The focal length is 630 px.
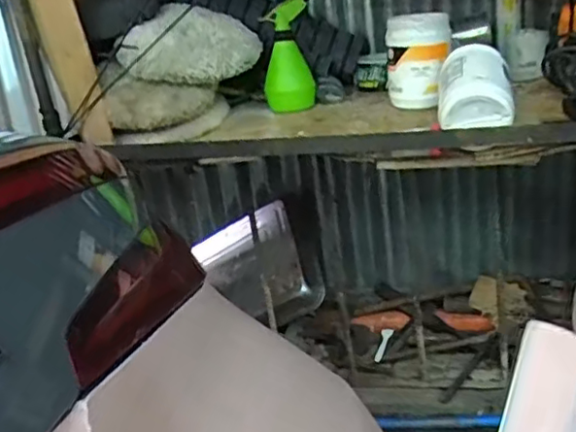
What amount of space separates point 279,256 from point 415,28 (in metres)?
0.593

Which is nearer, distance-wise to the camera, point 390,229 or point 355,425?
point 355,425

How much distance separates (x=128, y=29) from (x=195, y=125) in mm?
186

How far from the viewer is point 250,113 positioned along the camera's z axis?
1126 millimetres

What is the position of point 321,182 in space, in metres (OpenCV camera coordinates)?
(0.071, -0.073, 1.351)

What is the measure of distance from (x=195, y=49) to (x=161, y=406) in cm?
71.0

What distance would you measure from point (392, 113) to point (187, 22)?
1.239 feet

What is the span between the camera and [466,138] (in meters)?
0.832

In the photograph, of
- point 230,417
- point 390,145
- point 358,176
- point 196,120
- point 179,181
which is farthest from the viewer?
point 179,181

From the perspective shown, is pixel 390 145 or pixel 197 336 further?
pixel 390 145

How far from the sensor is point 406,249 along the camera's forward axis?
4.841 feet

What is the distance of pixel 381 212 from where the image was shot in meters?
1.403

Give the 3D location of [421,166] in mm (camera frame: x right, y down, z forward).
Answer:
(189, -70, 893)

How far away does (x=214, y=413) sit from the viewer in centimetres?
45.5

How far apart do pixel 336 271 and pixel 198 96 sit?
0.635 meters

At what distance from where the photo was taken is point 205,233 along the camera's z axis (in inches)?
60.74

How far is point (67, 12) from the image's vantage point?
3.142ft

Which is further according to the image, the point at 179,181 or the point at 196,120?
the point at 179,181

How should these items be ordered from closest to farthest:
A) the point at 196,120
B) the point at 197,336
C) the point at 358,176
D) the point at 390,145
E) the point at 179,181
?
1. the point at 197,336
2. the point at 390,145
3. the point at 196,120
4. the point at 358,176
5. the point at 179,181

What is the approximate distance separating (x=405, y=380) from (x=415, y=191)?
0.395 metres

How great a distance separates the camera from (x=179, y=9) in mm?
1112

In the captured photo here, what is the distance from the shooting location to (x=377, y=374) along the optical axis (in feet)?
4.172

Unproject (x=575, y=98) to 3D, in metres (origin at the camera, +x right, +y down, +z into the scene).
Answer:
(0.351, -0.144, 0.761)
